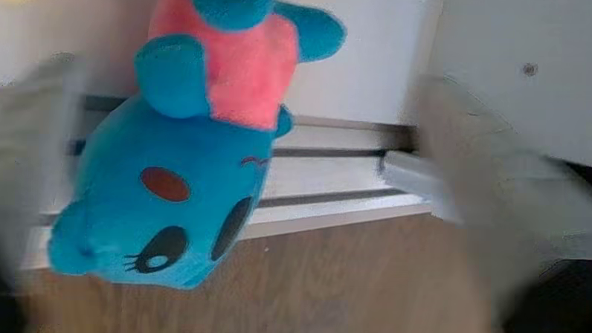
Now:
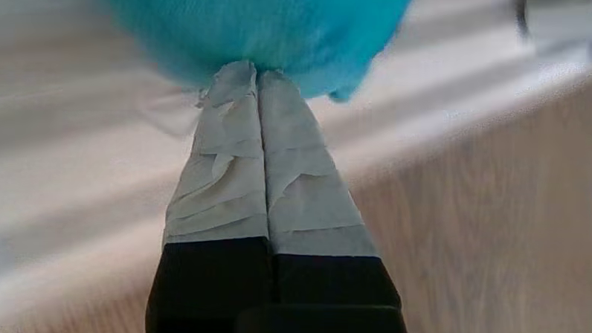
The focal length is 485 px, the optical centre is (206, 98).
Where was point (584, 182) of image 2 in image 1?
[408, 290]
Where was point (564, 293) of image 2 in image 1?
out of view
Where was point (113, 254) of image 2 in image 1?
hidden
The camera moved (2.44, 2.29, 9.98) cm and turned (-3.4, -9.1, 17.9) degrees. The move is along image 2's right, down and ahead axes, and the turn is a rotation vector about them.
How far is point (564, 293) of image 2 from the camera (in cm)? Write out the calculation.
Match in image 1: out of view, so can't triangulate
Depth by eye ≈ 57.7 cm
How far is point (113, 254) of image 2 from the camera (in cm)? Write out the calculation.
Match in image 1: hidden, so can't triangulate
Depth by eye ≈ 18.8 cm
